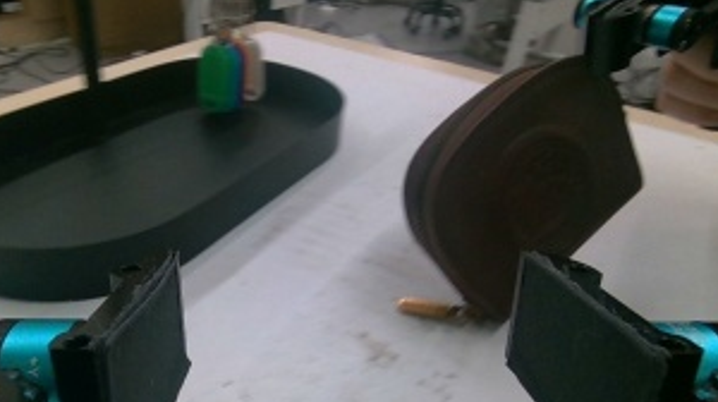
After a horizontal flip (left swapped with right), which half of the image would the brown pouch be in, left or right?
left

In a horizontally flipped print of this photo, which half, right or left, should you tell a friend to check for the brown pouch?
left

